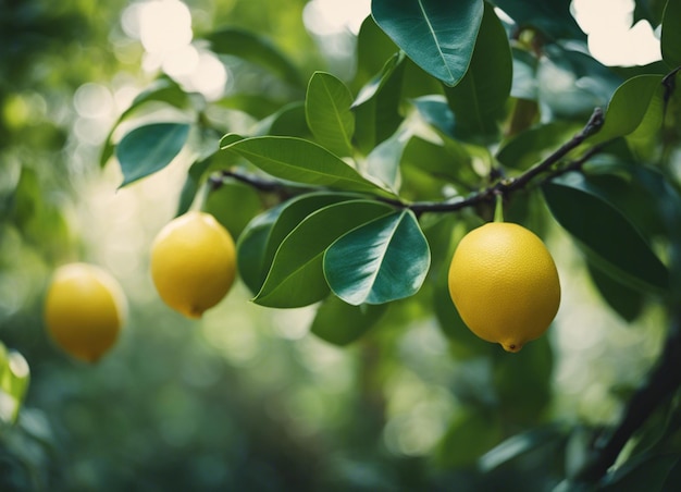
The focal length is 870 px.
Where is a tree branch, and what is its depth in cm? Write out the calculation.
Location: (456, 203)
Edge pixels: (214, 186), (599, 147)
Apparent size = sqrt((599 - 214)^2 + (186 - 147)^2) = 387 px
Physical size: about 24.5 cm
Depth = focal length * physical size / apparent size = 870 * 24.5 / 387 = 55.1 cm
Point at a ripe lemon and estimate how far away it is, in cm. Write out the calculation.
Location: (504, 284)
Edge pixels: (483, 225), (524, 343)
Apparent size = sqrt((524 - 483)^2 + (343 - 225)^2) = 125 px
Physical size: about 7.1 cm
Depth = focal length * physical size / apparent size = 870 * 7.1 / 125 = 49.4 cm
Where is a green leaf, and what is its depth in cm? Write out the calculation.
Location: (302, 162)
Edge pixels: (222, 147), (385, 193)
Apparent size = sqrt((385 - 222)^2 + (193 - 147)^2) = 169 px
Physical size: about 10.1 cm
Depth = focal length * physical size / apparent size = 870 * 10.1 / 169 = 52.0 cm
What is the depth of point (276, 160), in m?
0.51
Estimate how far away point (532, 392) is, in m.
0.79
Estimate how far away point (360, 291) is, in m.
0.48
